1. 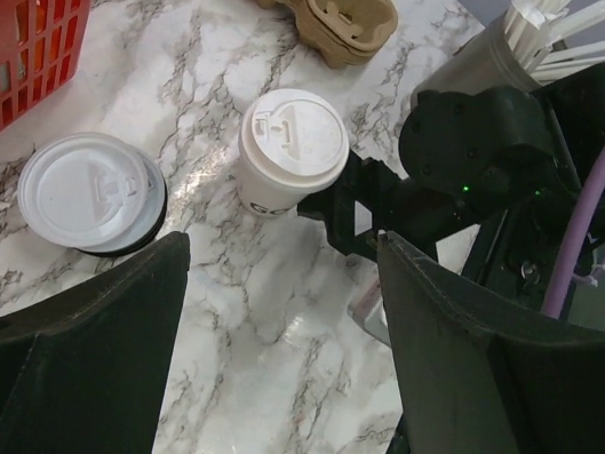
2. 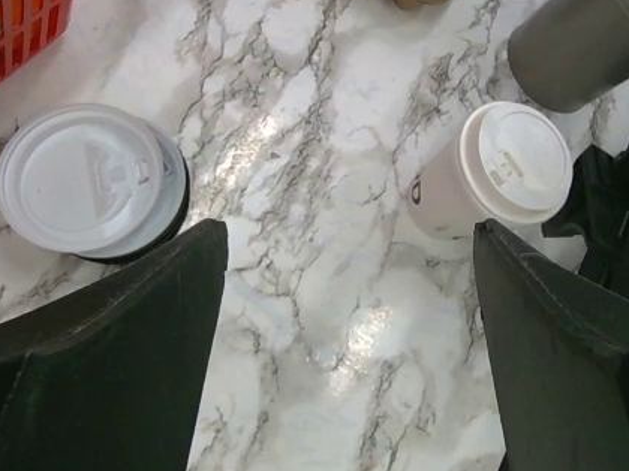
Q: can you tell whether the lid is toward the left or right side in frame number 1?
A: left
